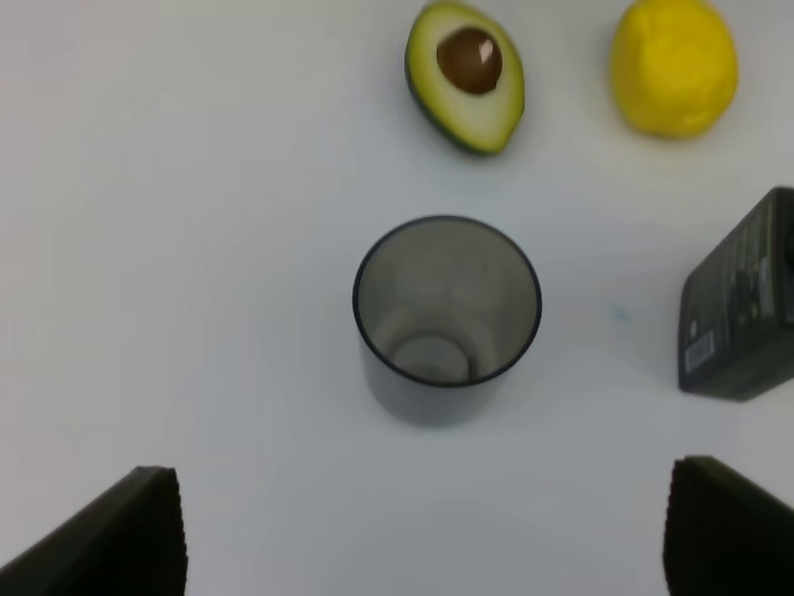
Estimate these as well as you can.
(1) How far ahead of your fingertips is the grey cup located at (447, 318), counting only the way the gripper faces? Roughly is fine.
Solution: Approx. 22 cm.
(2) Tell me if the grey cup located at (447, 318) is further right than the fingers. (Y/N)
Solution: Y
